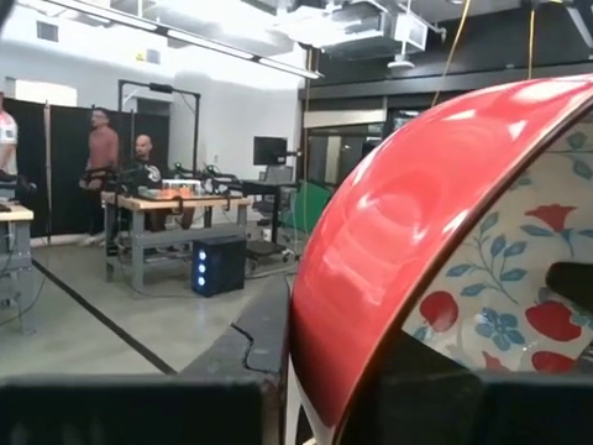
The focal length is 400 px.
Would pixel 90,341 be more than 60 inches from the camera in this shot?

Yep.

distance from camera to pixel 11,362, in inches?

Pixel 11,362 sits about 89.0 inches away.

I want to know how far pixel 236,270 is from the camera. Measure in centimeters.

The depth is 383.2 centimeters.

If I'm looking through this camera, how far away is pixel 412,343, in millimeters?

Roughly 69 millimeters from the viewpoint.

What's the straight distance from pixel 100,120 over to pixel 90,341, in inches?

Straight line: 92.8 inches.

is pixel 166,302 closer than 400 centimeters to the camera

Yep.

